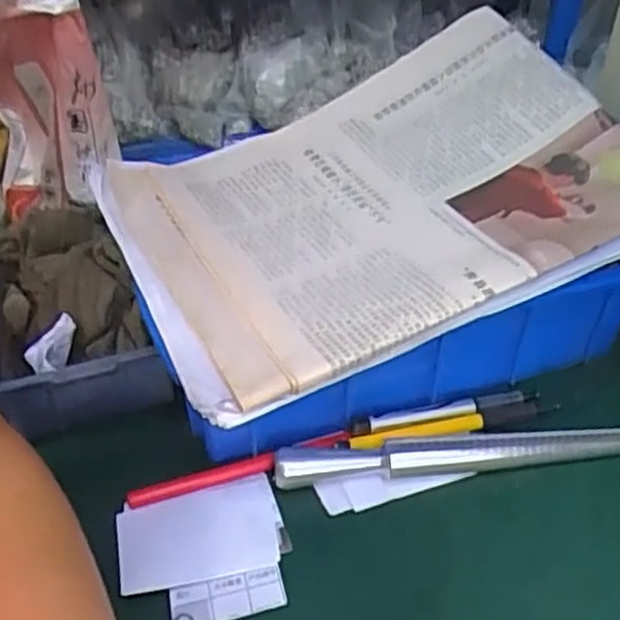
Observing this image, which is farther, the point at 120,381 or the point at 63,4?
the point at 63,4

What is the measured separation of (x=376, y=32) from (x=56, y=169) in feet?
4.153

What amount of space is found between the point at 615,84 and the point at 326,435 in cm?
28.1

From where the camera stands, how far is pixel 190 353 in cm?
34.9

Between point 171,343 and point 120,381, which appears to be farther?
point 120,381

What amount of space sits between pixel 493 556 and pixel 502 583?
16 millimetres

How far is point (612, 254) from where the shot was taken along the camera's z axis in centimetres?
38.8

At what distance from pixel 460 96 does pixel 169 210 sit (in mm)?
200

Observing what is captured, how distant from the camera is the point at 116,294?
45.3 cm

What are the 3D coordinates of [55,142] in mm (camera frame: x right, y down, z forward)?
(-614, -404, 1800)

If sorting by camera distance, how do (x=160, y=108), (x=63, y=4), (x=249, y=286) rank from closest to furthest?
(x=249, y=286)
(x=63, y=4)
(x=160, y=108)

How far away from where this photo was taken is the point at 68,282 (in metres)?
0.455

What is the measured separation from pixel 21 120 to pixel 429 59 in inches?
61.23

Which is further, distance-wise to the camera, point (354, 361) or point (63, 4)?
point (63, 4)

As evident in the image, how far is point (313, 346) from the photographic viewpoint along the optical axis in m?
0.338

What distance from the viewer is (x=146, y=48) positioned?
2.567m

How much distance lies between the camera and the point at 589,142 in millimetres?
426

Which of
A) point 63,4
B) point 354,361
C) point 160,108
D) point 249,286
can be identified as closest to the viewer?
point 354,361

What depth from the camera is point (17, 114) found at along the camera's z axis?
179.4 cm

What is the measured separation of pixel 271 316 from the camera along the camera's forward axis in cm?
35.8

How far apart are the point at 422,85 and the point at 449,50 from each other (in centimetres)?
3.0

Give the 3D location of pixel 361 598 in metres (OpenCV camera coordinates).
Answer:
(0.025, 0.139, 0.350)

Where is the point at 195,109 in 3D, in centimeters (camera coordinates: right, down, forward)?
(-38.6, -67.8, 250.8)
